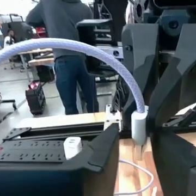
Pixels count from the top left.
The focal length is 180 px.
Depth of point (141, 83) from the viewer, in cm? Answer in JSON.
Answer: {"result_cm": 10.5}
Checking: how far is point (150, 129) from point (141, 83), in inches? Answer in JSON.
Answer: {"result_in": 1.1}
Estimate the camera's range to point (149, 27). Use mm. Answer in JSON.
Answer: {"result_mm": 126}
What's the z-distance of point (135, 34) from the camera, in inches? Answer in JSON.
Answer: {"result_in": 5.1}
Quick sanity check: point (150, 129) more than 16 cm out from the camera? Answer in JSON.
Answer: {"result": false}
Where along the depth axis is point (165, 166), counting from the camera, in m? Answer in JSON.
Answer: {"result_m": 0.077}
